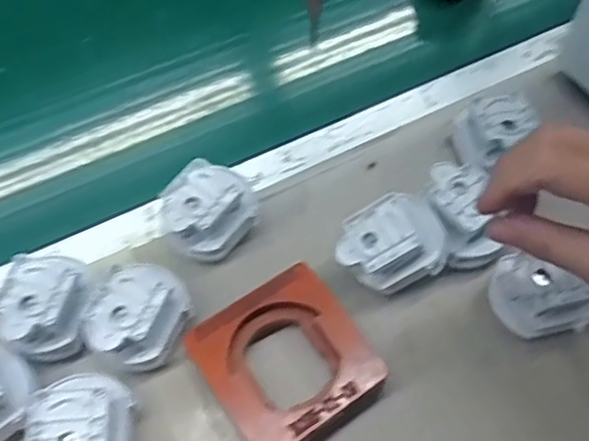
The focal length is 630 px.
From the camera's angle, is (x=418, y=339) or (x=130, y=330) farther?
(x=418, y=339)

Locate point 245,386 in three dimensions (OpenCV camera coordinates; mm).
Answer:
(-31, 105, 396)

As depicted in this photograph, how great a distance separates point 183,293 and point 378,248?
135mm

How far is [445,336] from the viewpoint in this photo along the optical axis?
0.455m

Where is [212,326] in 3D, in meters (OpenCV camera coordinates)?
(-0.054, 0.070, 0.414)

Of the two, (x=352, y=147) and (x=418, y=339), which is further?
(x=352, y=147)

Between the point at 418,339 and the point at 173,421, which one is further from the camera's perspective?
the point at 418,339

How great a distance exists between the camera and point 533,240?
12.71 inches

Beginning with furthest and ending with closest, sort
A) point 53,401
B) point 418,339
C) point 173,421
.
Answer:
point 418,339, point 173,421, point 53,401

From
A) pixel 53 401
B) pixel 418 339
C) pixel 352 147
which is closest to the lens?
pixel 53 401

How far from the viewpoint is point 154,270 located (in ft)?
1.367

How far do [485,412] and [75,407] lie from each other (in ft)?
0.876

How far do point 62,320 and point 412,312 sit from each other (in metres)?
0.244

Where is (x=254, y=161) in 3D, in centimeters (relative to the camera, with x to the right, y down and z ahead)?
(-3.3, -4.8, 51.9)

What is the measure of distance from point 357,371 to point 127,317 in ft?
0.492

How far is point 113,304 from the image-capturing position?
1.320 ft

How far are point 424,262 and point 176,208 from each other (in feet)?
0.573

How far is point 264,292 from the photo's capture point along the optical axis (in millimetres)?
429

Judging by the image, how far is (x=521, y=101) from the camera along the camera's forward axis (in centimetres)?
47.9

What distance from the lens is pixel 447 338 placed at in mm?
455

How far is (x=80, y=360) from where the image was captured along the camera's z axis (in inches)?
16.96

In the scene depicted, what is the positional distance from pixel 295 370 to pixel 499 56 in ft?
1.120

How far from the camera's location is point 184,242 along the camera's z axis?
1.475 feet
